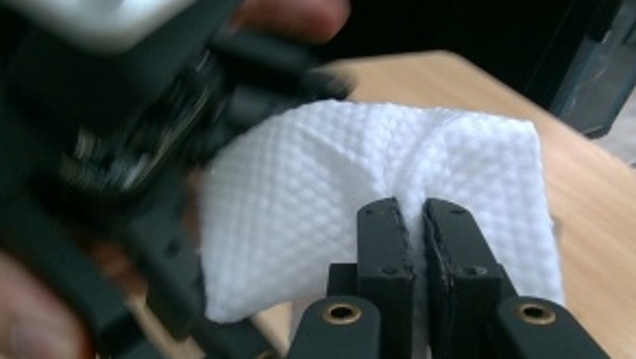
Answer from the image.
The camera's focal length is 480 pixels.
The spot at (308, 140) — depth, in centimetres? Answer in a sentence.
From where the picture was taken, the spot at (308, 140) is about 13.1 centimetres away.
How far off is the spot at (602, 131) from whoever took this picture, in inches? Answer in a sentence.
Looking through the camera, the spot at (602, 131) is about 72.1 inches away.
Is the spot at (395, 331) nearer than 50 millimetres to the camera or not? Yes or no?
No
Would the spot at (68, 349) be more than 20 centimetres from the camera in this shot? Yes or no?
No
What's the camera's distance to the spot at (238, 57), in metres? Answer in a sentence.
Relative to the camera, the spot at (238, 57) sits at a depth of 0.125 metres.
